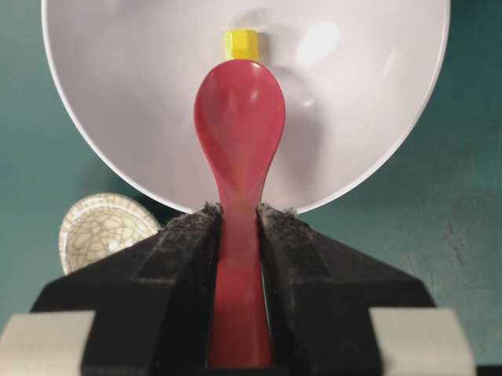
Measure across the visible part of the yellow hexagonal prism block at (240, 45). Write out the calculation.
Actual span ≈ 1.5 cm
Endpoints: (226, 45), (259, 45)
Span in pixels = 259 − 226 = 33 px
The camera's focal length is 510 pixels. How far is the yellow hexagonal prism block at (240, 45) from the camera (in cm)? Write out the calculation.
Depth = focal length × actual span ÷ span in pixels = 510 × 1.5 ÷ 33 = 23.2 cm
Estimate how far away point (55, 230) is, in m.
0.30
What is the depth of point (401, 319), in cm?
7.4
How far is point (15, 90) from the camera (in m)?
0.28
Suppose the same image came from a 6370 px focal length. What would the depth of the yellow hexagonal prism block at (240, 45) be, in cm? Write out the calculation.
Depth = focal length × actual span ÷ span in pixels = 6370 × 1.5 ÷ 33 = 289.5 cm
